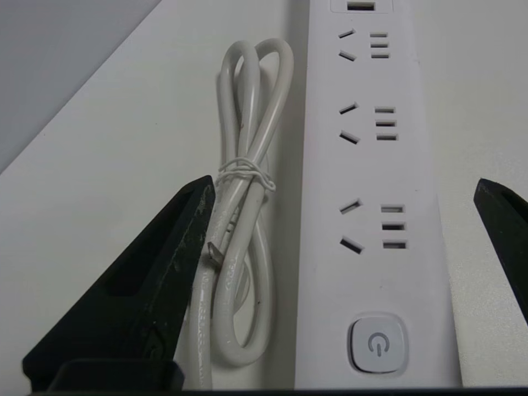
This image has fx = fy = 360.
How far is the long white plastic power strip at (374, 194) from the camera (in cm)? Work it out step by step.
True span ~ 4.7 cm
Opposite edges: (301, 194), (435, 194)
Apparent span = 435 - 301 = 134 px
Depth = focal length * true span / apparent span = 360 * 4.7 / 134 = 12.6 cm
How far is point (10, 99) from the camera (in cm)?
15.4
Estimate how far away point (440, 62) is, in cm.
19.6
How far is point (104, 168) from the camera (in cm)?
17.0
